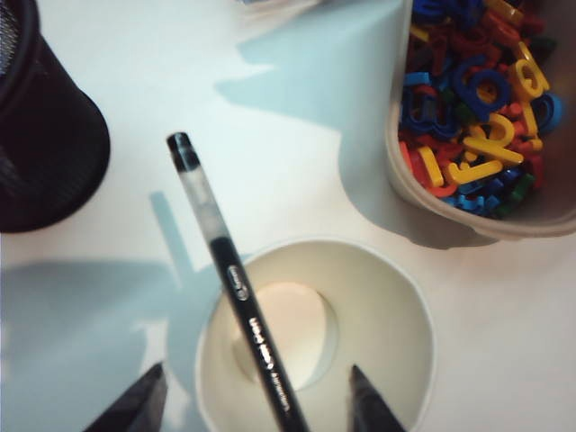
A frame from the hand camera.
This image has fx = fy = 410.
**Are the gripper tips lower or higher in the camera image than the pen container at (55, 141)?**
lower

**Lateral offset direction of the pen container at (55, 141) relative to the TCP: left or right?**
left

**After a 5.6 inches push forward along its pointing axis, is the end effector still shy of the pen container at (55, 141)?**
no

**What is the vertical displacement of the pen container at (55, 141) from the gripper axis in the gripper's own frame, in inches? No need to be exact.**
up 1

